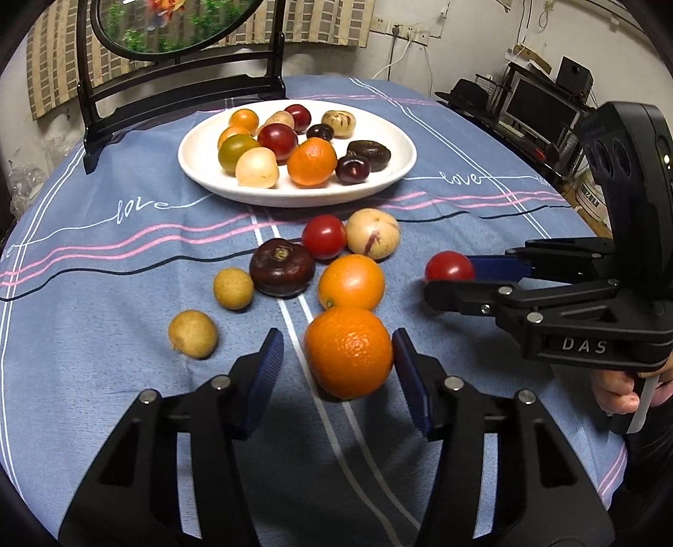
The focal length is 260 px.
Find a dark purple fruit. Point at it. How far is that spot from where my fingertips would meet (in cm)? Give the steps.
Where the fingertips would meet: at (336, 334), depth ≈ 13.1 cm
Dark purple fruit: at (282, 267), depth ≈ 15.0 cm
Ahead = object depth − fingertip depth = 15.0 − 13.1 = 1.9 cm
Right of the fingertips ≈ -3.1 cm
Down from the fingertips ≈ -3.4 cm
Distance = √(ahead² + right² + down²) = √(1.9² + (-3.1)² + (-3.4)²) = 5.0 cm
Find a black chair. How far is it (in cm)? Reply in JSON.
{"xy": [181, 97], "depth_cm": 30.3}
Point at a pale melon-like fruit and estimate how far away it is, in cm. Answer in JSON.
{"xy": [372, 234], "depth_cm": 17.1}
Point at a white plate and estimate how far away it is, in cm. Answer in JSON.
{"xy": [295, 198], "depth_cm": 17.7}
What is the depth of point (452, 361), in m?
0.145
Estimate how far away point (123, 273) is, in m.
0.146
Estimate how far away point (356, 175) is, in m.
0.217
